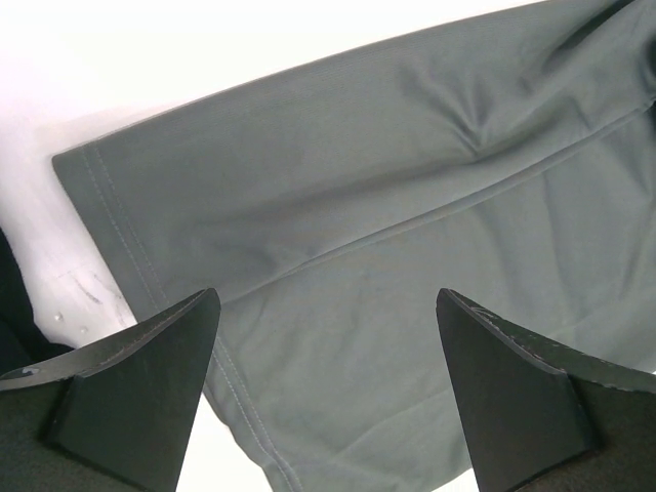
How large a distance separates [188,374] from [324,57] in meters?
0.177

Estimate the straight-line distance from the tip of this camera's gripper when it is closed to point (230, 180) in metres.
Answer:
0.105

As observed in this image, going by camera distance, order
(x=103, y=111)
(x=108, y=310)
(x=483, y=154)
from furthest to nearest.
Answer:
(x=483, y=154) > (x=108, y=310) > (x=103, y=111)

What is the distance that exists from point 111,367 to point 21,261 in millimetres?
170

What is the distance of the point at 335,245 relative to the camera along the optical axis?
0.246 meters

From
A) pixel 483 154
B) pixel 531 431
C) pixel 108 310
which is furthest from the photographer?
pixel 483 154

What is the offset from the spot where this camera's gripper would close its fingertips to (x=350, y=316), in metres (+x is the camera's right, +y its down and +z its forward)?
(0.015, 0.024, 0.112)

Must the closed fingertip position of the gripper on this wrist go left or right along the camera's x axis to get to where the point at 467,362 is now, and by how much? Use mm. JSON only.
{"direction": "right", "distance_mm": 42}

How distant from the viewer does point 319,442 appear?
278 mm

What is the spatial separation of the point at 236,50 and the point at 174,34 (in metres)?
0.030

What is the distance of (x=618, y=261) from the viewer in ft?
1.021

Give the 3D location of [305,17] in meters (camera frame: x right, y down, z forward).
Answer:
(-0.013, -0.124, 0.210)

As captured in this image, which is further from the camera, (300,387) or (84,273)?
(300,387)

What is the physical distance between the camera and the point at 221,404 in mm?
253

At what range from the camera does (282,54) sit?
21.2cm

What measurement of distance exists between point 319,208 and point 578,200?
7.58 inches

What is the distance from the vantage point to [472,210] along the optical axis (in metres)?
0.266

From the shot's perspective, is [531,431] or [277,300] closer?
[531,431]

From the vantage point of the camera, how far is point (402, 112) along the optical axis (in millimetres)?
236

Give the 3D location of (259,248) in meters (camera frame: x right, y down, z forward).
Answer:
(-0.041, -0.002, 0.234)

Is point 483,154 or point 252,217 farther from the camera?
point 483,154

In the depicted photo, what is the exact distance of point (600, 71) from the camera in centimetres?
26.4

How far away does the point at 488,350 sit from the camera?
0.335 feet

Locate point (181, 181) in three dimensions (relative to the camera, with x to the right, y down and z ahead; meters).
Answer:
(-0.079, -0.038, 0.214)

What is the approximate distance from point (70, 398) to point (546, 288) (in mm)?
310

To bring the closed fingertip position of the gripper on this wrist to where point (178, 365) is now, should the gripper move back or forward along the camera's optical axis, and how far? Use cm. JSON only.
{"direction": "back", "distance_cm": 3.7}

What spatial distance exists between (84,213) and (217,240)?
0.067m
